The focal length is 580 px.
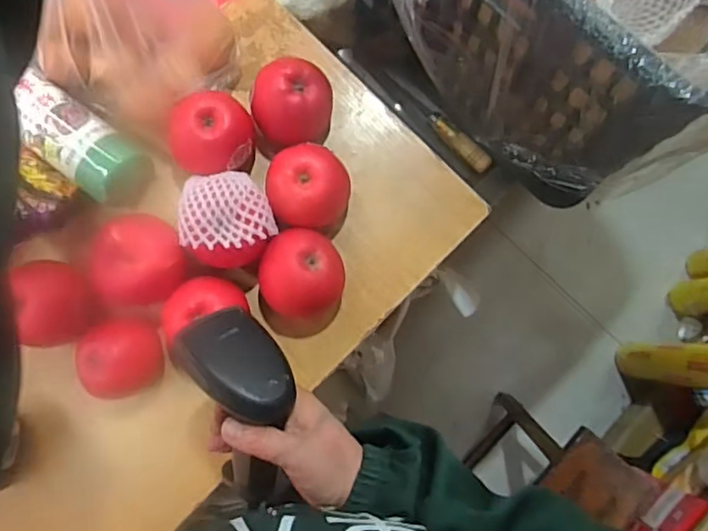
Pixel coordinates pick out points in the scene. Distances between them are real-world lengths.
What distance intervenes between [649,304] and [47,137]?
4.776 ft

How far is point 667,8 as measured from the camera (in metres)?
0.62

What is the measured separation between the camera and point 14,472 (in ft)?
1.78

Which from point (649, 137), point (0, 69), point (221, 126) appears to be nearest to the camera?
point (0, 69)

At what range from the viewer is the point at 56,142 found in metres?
0.53

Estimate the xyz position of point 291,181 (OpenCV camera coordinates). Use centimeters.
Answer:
(-5.7, -7.7, 52.5)

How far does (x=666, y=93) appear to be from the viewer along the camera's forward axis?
0.40 m

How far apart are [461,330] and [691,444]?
53.4cm

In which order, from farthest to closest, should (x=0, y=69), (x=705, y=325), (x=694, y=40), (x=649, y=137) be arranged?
(x=705, y=325)
(x=694, y=40)
(x=649, y=137)
(x=0, y=69)

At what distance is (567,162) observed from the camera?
0.56 metres

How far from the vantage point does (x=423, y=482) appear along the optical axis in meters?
0.40

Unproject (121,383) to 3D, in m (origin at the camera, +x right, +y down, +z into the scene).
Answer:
(-0.209, 0.106, 0.515)

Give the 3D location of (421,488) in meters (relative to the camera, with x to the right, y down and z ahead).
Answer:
(0.046, 0.152, 0.399)

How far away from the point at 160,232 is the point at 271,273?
0.349 feet

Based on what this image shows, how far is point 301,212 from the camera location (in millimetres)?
528

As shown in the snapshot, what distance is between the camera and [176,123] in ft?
1.72

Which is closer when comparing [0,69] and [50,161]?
[0,69]

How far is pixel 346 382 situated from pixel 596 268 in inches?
36.91

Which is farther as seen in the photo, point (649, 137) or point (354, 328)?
point (354, 328)

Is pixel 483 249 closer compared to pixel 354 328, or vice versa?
pixel 354 328

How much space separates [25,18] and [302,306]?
0.30 meters

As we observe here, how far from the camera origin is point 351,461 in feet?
1.36

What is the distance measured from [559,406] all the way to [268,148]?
3.681 feet
